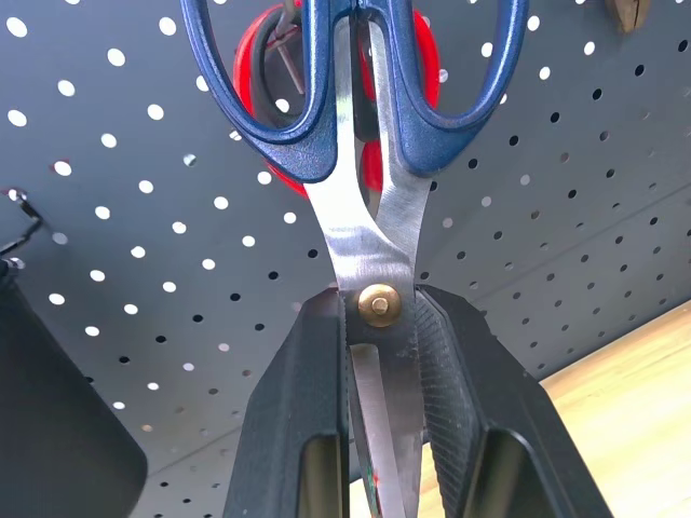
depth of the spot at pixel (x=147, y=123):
180 millimetres
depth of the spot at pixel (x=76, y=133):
177 millimetres
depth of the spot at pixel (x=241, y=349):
249 millimetres
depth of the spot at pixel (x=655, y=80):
216 millimetres
